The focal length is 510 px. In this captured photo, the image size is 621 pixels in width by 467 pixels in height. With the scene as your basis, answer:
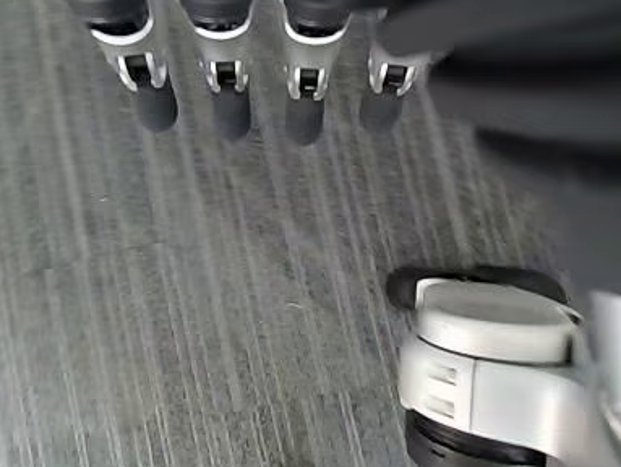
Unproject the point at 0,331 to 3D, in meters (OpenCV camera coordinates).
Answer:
(-0.437, 0.138, 0.717)

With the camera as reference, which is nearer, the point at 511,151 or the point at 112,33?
the point at 511,151

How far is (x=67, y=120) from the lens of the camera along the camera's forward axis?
0.707 m

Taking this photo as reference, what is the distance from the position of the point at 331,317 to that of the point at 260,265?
116 mm

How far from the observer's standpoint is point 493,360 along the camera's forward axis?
0.267m

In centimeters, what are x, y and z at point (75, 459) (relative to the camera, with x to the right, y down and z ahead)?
(-32.2, 31.0, 70.1)

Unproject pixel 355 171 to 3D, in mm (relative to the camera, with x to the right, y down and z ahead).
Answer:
(59, -81, 652)

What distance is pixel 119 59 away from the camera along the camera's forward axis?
0.155 m

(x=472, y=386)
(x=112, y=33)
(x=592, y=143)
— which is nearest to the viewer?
(x=592, y=143)

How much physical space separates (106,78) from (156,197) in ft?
0.601

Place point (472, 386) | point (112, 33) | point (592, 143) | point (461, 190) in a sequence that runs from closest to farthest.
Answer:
1. point (592, 143)
2. point (112, 33)
3. point (472, 386)
4. point (461, 190)

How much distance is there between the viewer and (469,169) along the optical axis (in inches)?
24.90

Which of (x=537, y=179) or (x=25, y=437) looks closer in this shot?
(x=537, y=179)

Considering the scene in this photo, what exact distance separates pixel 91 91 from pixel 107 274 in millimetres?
257

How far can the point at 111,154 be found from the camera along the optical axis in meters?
0.697

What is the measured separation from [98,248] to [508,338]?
587mm

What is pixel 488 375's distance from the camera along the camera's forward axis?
0.265 m

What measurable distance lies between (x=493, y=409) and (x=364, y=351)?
39.2cm

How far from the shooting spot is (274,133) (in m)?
0.667

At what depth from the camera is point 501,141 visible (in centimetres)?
8.2

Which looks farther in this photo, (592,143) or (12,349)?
(12,349)

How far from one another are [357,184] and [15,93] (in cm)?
50.6

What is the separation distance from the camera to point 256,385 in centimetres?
66.8
